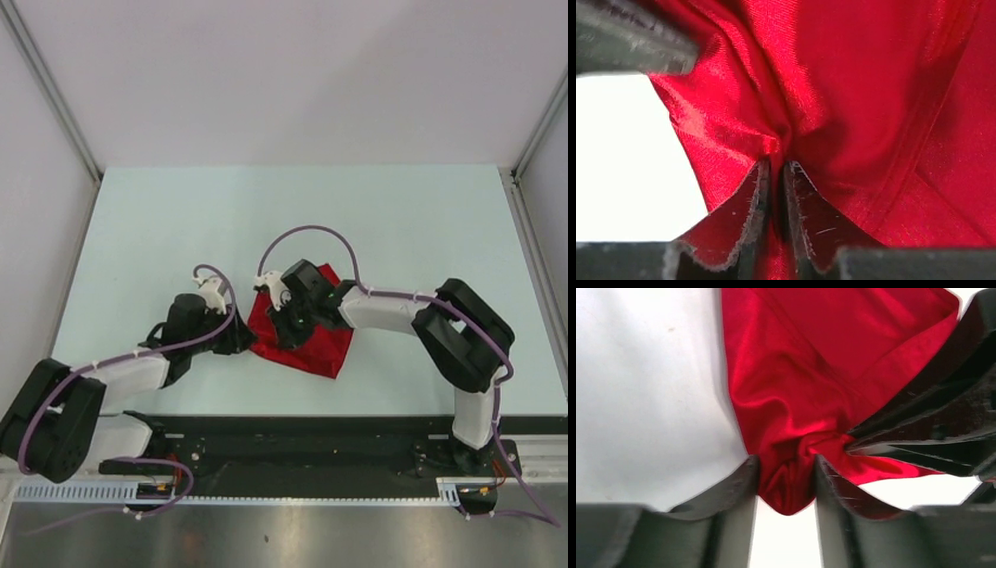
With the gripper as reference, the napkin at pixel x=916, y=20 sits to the right.
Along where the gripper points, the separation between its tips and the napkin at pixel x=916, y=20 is 1.2 inches.
